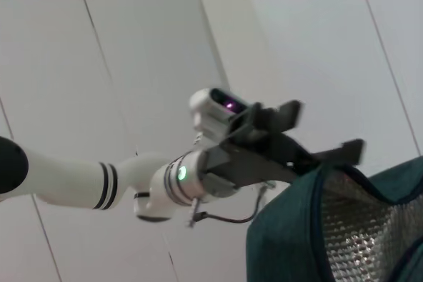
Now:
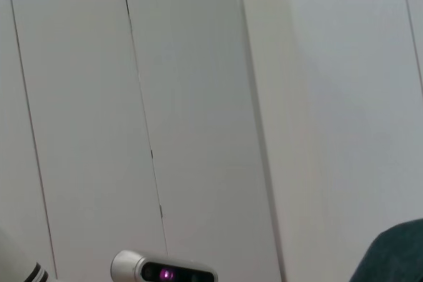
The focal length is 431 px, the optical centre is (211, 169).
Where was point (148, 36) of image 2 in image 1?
[116, 35]
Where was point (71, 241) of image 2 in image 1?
[70, 244]
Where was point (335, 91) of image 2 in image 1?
[303, 57]
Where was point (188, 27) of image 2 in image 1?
[152, 22]
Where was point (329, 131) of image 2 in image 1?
[303, 95]
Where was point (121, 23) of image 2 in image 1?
[87, 27]
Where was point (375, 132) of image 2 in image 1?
[345, 86]
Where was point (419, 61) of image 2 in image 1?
[374, 15]
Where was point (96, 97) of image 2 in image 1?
[73, 102]
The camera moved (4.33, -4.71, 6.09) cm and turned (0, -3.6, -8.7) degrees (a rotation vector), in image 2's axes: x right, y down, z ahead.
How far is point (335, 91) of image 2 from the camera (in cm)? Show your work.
In image 1: (303, 57)
Lens distortion: small
Without the rotation = (303, 57) rotated by (0, 3.6, 8.7) degrees = (348, 73)
Disparity in y = 73 - 91 = -18 px
Pixels from centre = 73 - 169 = -96 px
Depth = (focal length * move down - pixels from centre * move ahead) / disparity = (431 * (-4.71) - (-96) * 6.09) / (-18) = (-2030.01 - (-584.64)) / (-18) = -1445.37 / (-18) = 80.3 cm
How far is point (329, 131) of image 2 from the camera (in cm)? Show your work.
In image 1: (303, 95)
Lens distortion: small
Without the rotation = (303, 95) rotated by (0, 3.6, 8.7) degrees = (342, 111)
Disparity in y = 111 - 131 = -20 px
Pixels from centre = 111 - 169 = -58 px
Depth = (focal length * move down - pixels from centre * move ahead) / disparity = (431 * (-4.71) - (-58) * 6.09) / (-20) = (-2030.01 - (-353.22)) / (-20) = -1676.79 / (-20) = 83.8 cm
